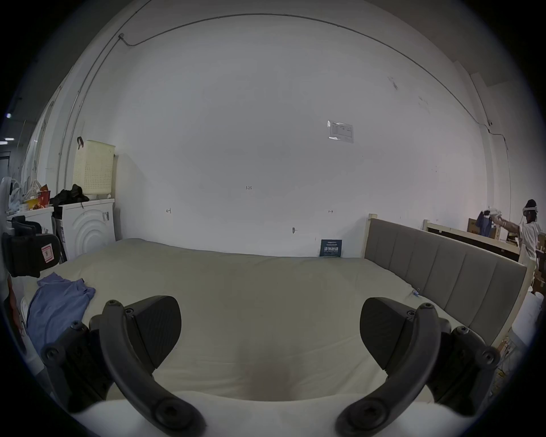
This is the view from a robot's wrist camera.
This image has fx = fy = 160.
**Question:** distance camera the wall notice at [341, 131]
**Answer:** around 107.2 cm

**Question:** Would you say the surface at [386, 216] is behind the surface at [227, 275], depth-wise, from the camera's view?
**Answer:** yes

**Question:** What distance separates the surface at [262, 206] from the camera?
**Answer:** around 112.6 cm

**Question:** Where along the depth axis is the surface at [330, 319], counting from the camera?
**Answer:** around 47.1 cm

